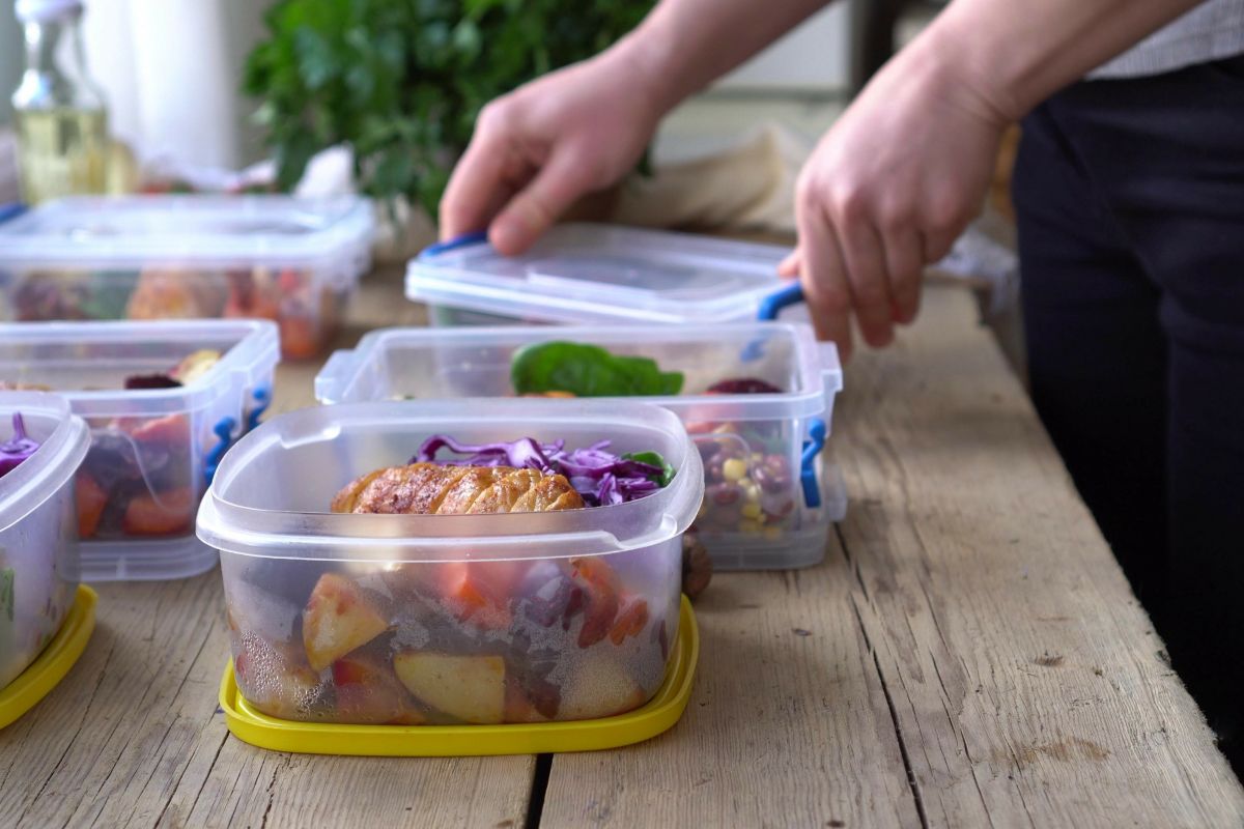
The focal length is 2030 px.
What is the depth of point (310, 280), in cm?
113.1
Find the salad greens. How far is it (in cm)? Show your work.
Location: (589, 372)
Edge pixels: (510, 365), (682, 380)
Size in the image = sqrt((682 - 510)^2 + (380 - 365)^2) = 173 px
Actual size ≈ 7.5 cm
Distance from the camera = focal length * actual size / size in the image = 2030 * 7.5 / 173 = 88.0 cm
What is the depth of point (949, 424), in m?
1.001
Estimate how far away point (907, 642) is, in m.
0.759
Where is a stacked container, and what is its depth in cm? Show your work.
Location: (444, 579)
Edge pixels: (224, 579), (679, 575)
Size in the image = sqrt((679 - 224)^2 + (579 - 575)^2) = 455 px
Actual size ≈ 15.3 cm
Distance from the camera = focal length * actual size / size in the image = 2030 * 15.3 / 455 = 68.3 cm
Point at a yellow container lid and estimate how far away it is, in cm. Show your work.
Location: (478, 735)
Edge pixels: (238, 739), (686, 702)
Size in the image = sqrt((686 - 238)^2 + (739 - 702)^2) = 450 px
Actual size ≈ 15.2 cm
Distance from the camera = focal length * actual size / size in the image = 2030 * 15.2 / 450 = 68.6 cm
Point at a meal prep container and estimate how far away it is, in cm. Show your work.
Location: (723, 426)
Edge pixels: (338, 352), (835, 467)
Size in the image = sqrt((835 - 338)^2 + (467 - 352)^2) = 510 px
Actual size ≈ 21.3 cm
Distance from the camera = focal length * actual size / size in the image = 2030 * 21.3 / 510 = 84.8 cm
